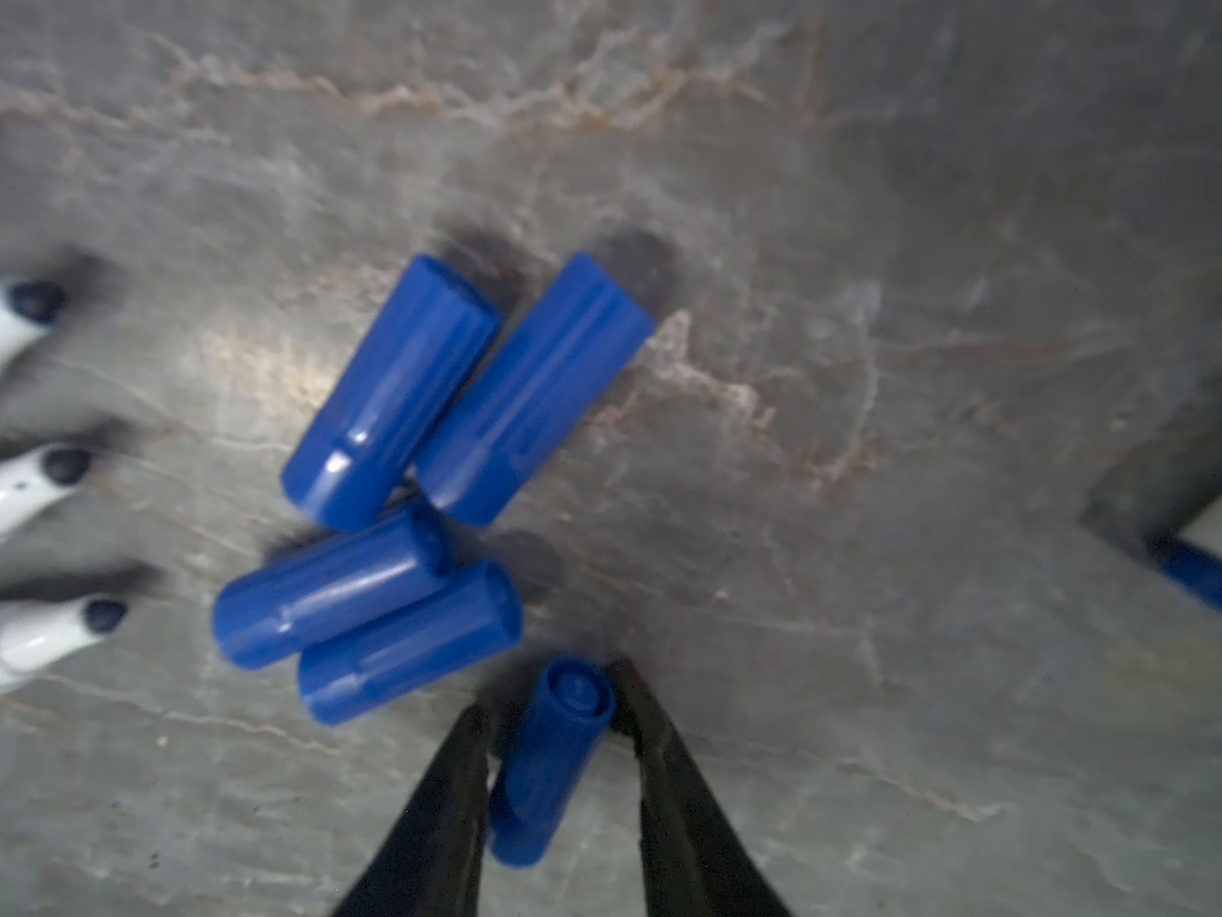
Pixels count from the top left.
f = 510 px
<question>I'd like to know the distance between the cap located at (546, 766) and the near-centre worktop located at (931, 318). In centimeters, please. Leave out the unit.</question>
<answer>8</answer>
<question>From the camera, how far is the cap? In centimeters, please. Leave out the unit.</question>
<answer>8</answer>
